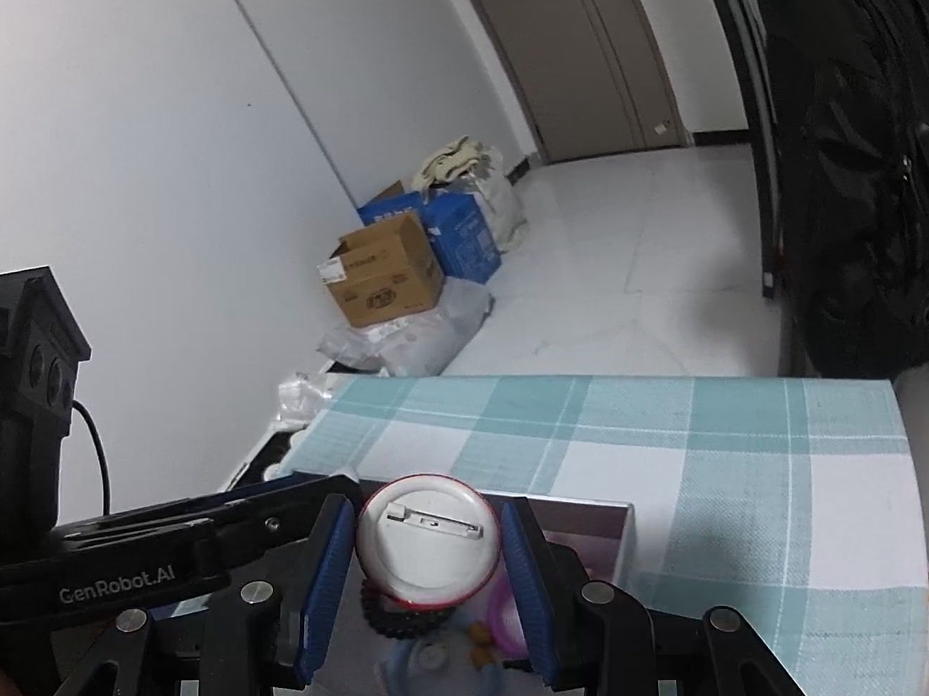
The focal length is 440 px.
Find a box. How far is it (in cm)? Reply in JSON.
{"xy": [384, 273], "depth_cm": 105.7}
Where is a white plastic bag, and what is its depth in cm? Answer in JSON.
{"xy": [416, 344], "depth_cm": 104.2}
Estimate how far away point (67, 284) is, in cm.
65.3
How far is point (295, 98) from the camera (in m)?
1.03
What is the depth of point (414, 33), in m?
1.39
